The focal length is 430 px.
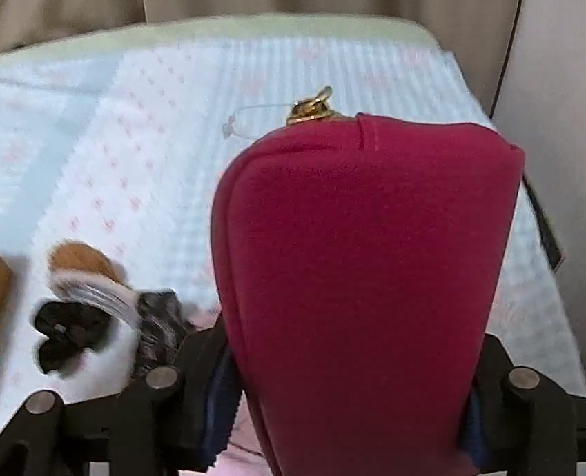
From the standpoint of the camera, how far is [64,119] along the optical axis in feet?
1.741

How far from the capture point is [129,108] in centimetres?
53.2

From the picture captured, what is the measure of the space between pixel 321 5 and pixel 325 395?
2.705ft

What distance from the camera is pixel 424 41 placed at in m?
0.643

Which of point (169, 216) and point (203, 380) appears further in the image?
point (169, 216)

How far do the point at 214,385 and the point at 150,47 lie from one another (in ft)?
2.299

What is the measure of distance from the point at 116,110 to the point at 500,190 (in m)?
0.568

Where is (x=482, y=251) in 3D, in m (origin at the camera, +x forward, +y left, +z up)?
(0.069, -0.033, -0.003)

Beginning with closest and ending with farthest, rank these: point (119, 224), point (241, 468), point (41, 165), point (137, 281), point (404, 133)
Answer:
point (404, 133)
point (241, 468)
point (137, 281)
point (119, 224)
point (41, 165)

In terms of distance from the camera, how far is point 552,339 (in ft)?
0.947

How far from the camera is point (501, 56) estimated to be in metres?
0.662

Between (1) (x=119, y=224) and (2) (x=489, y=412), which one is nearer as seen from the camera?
(2) (x=489, y=412)

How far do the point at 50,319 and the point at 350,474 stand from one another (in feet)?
1.026

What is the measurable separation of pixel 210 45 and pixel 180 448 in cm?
66.0

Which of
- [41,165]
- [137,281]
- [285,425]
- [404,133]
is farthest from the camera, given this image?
[41,165]

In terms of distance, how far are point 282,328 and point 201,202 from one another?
35.5cm

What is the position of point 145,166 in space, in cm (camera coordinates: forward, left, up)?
(45.9, 16.9, 7.7)

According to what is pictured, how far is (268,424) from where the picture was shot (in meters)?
0.094

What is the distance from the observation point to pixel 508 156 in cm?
6.4

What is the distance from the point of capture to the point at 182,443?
0.070 m

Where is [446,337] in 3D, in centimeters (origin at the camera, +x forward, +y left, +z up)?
(7.6, -2.9, -2.0)

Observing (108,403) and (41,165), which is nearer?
(108,403)

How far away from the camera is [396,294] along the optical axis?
0.241 ft
